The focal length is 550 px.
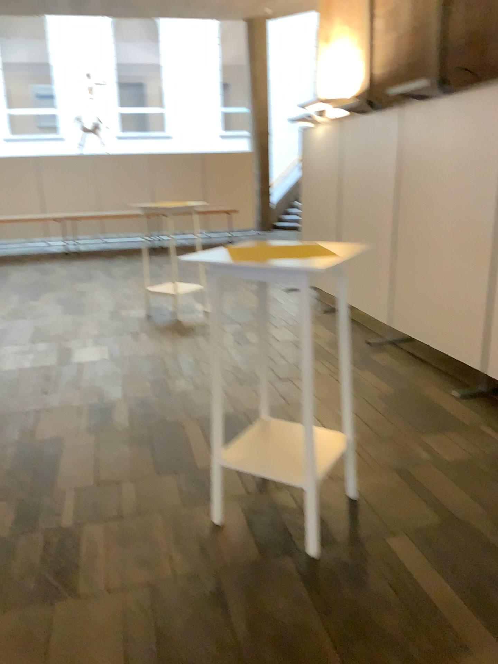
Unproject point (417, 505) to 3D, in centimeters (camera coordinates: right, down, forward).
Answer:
(77, 80, 252)

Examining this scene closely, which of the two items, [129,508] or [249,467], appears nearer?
[249,467]

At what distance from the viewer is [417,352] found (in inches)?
178

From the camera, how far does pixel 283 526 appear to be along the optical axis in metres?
2.40

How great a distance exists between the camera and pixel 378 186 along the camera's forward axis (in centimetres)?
482

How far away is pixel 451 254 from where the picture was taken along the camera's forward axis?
390cm

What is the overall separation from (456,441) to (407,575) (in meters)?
1.20

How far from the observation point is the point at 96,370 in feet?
14.4

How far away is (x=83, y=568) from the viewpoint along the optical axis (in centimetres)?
219

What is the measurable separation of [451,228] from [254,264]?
2331 mm

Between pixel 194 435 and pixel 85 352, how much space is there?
195 centimetres

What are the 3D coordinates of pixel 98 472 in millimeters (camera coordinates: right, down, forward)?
(-794, 744, 2891)

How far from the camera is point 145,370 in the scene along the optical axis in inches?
172

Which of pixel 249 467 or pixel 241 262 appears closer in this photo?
pixel 241 262

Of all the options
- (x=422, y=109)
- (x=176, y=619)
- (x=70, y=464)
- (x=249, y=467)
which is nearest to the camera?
(x=176, y=619)

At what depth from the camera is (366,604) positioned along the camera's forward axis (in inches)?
77.2

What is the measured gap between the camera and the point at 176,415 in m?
3.56

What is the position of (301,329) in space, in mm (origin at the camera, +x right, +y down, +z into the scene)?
(193, -2, 2092)

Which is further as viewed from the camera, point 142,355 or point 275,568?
point 142,355

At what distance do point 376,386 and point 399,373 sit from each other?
0.33 m

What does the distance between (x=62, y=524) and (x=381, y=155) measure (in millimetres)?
3795

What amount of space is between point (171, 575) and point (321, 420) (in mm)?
1373

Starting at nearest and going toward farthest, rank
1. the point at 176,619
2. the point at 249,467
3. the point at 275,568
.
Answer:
the point at 176,619 → the point at 275,568 → the point at 249,467
